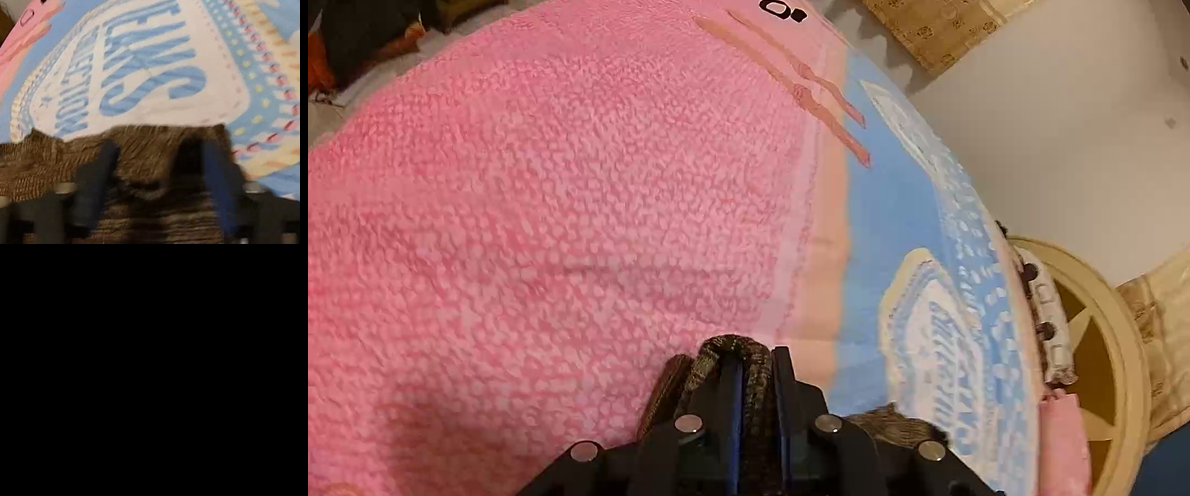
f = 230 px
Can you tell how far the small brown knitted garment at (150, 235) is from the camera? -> I'd say 12.4cm.
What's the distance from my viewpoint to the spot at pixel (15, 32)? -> Somewhere near 65.0cm.
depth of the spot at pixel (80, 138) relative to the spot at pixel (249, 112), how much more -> I'd say 4.9cm.
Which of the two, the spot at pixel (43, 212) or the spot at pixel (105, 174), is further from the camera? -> It's the spot at pixel (105, 174).
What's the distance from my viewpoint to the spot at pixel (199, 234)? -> Roughly 11.5cm from the viewpoint.
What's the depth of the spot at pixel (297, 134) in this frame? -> About 10.4cm.
